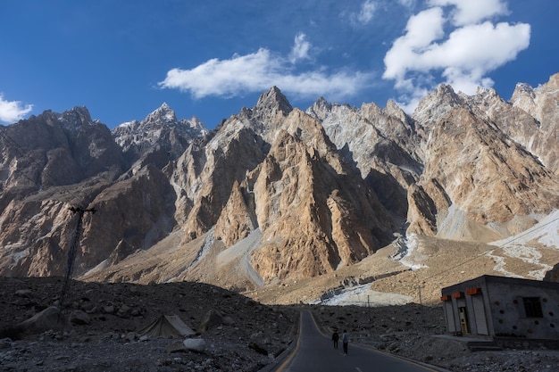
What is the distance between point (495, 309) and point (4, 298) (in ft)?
89.4

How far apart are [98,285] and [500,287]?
2683 cm

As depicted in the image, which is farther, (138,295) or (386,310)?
(386,310)

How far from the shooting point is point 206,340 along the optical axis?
51.2 ft

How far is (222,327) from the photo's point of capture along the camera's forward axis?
72.0 ft

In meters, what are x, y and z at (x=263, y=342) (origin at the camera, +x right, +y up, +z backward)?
(-0.90, -9.04, -21.58)

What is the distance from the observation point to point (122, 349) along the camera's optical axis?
41.4ft

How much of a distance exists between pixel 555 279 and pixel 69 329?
4427 cm

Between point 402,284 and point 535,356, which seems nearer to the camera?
point 535,356

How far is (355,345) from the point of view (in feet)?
88.4

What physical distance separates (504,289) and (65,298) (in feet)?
84.3

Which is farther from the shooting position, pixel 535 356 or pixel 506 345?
pixel 506 345

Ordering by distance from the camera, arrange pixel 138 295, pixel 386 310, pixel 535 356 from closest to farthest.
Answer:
pixel 535 356 → pixel 138 295 → pixel 386 310

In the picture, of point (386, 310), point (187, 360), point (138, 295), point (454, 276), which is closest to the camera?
point (187, 360)

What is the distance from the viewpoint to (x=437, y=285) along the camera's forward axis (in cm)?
7306

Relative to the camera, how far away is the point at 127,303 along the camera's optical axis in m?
24.9

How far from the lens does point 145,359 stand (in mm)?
9250

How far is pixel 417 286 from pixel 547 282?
58127mm

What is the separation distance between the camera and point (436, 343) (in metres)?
19.4

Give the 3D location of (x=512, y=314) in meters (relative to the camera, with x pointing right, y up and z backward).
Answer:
(12.70, -7.02, -20.38)

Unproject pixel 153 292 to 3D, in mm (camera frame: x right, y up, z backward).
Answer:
(-9933, -8353, -29328)

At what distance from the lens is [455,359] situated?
51.2 feet

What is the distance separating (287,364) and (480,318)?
13.5 m
